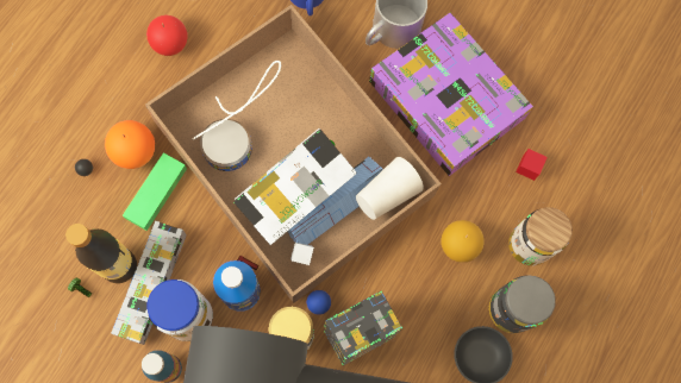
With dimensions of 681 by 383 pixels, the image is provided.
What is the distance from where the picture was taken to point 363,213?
4.300ft

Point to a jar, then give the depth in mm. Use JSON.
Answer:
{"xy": [177, 308], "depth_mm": 1114}

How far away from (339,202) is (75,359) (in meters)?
0.494

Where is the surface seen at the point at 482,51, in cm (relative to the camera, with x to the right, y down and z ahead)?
(24.3, -23.9, 134.3)

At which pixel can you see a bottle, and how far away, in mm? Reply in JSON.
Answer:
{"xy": [102, 253], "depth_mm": 1119}

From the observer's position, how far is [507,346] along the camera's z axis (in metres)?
1.234

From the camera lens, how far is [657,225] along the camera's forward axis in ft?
4.341

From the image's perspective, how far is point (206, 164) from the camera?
1.326 meters

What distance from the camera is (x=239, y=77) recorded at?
1372mm

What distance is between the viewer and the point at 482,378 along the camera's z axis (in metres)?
1.230

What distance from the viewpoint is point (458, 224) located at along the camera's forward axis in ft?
4.121

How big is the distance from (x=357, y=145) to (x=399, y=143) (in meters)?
0.087

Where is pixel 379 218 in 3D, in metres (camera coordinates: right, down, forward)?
(0.065, 0.045, 1.309)

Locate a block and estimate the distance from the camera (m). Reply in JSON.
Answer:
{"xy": [301, 253], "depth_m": 1.243}

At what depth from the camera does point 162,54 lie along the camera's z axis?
1352mm

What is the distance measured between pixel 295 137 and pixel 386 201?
21.2 cm
